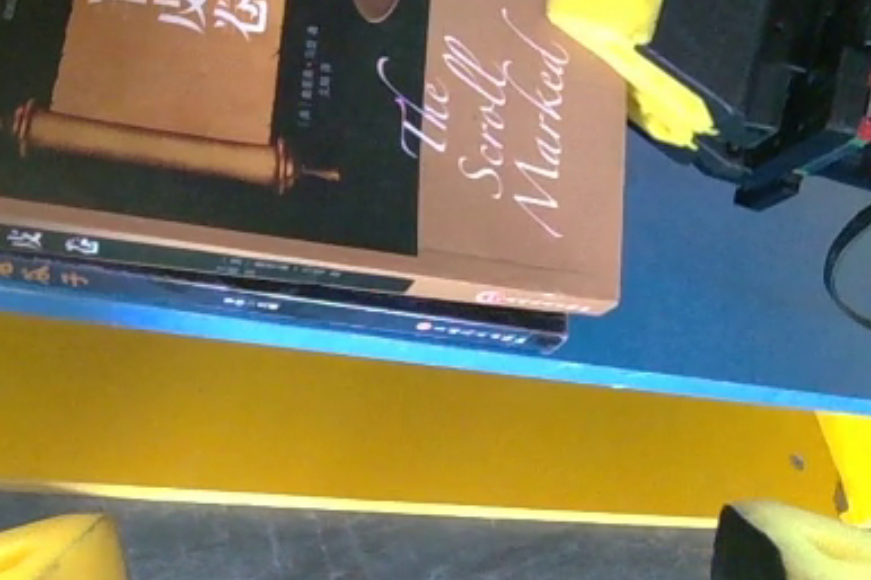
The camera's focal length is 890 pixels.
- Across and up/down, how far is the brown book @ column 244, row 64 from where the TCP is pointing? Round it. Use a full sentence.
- You point straight at the brown book @ column 244, row 64 after moving 5 cm to the left and 0 cm up.
